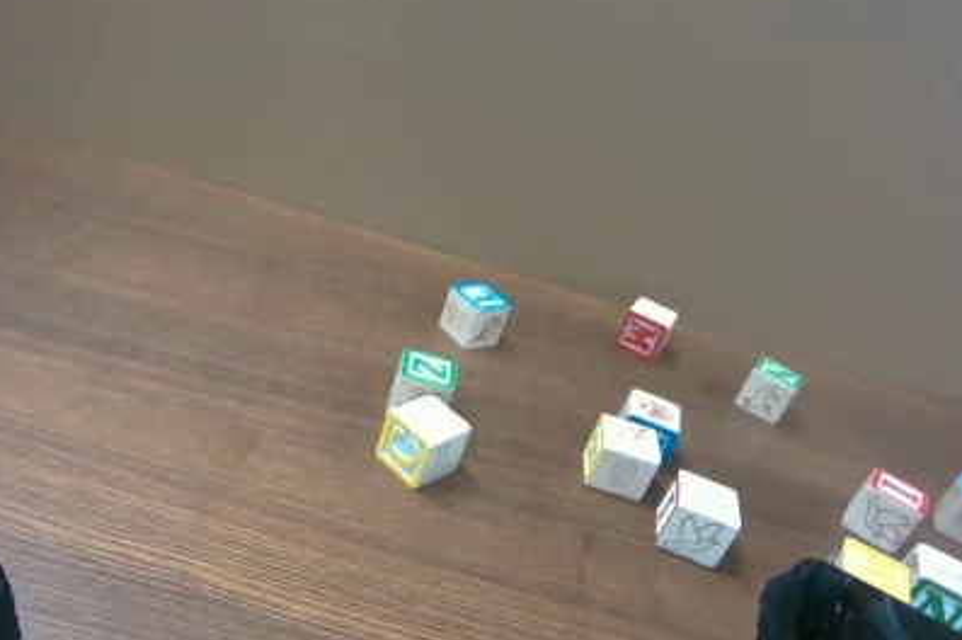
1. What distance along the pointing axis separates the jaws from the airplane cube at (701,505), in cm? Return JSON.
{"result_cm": 22.8}
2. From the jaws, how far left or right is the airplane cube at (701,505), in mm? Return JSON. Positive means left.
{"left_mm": -142}
